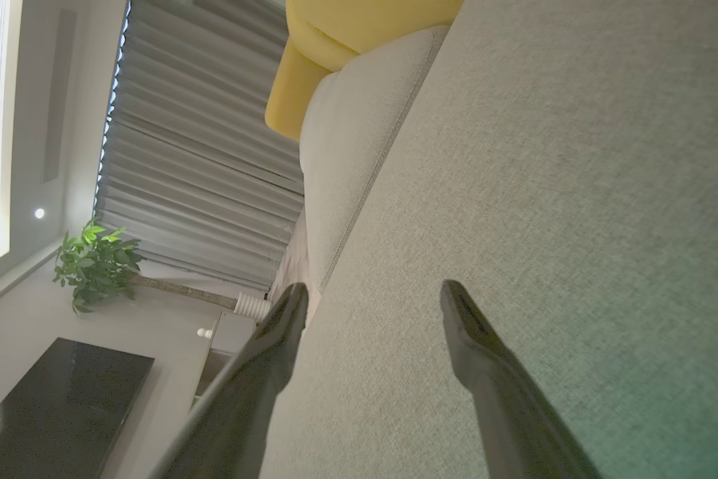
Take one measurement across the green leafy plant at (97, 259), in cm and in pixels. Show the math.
Actual span: about 77.7 cm
Opposite edges: (88, 311), (104, 227)
Span in the image = sqrt((104 - 88)^2 + (311 - 227)^2) = 86 px
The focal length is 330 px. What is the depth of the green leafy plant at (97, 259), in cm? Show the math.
Depth = focal length * actual span / span in the image = 330 * 77.7 / 86 = 298.2 cm
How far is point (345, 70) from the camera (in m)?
1.21
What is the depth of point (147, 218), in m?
3.55
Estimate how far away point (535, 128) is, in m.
0.17
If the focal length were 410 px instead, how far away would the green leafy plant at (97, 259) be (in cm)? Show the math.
Depth = focal length * actual span / span in the image = 410 * 77.7 / 86 = 370.4 cm
